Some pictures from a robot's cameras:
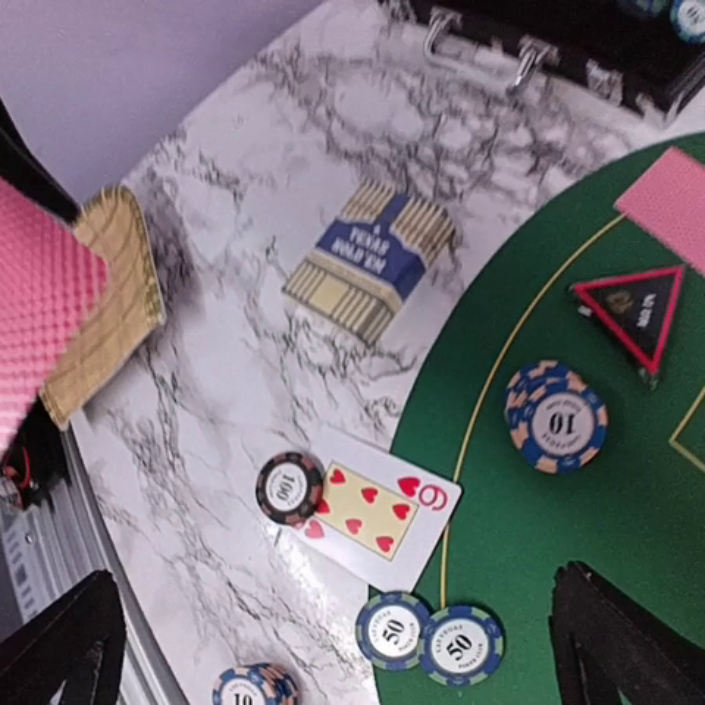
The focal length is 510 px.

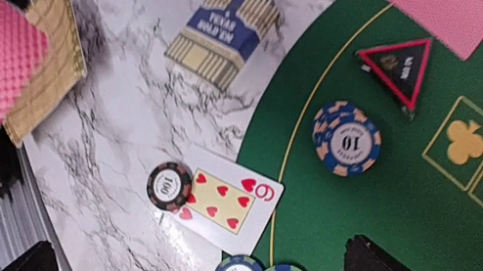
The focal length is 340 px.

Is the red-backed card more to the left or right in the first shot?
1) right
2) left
1
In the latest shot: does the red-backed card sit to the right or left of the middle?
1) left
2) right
2
